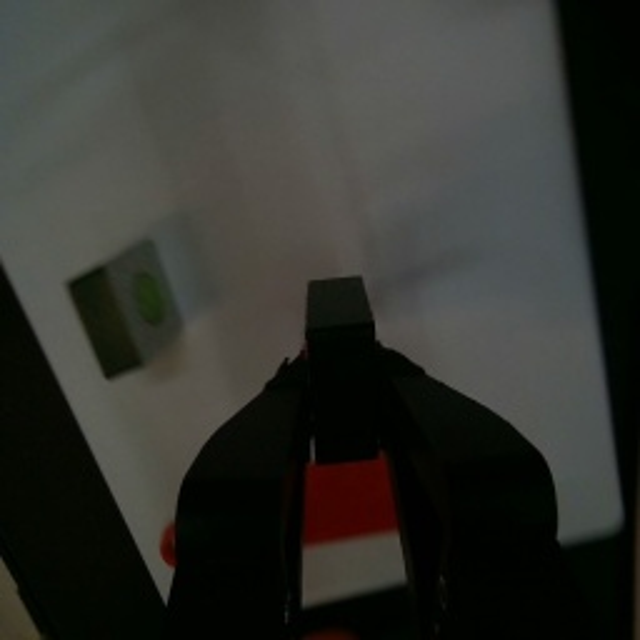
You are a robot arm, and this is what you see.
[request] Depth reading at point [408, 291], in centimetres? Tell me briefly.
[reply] Somewhere near 17.9 centimetres.
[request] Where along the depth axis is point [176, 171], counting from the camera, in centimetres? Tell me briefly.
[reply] 17.7 centimetres from the camera.
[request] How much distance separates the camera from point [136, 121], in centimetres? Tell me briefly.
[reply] Roughly 17.4 centimetres.
